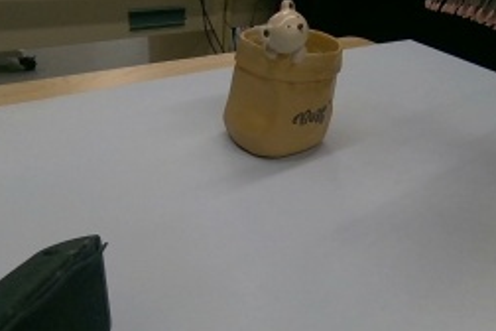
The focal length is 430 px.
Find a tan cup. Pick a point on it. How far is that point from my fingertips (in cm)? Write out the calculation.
Where the fingertips would meet: at (302, 252), depth ~ 11.4 cm
Tan cup: at (278, 107), depth ~ 29.8 cm
Forward = object depth - fingertip depth = 29.8 - 11.4 = 18.4 cm
Right of the fingertips ~ -0.1 cm
Down from the fingertips ~ -8.9 cm
Straight-line distance = sqrt(forward**2 + right**2 + down**2) = sqrt(18.4**2 + (-0.1)**2 + (-8.9)**2) = 20.4 cm
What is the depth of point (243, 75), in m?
0.30
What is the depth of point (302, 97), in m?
0.30
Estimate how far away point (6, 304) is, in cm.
6.3
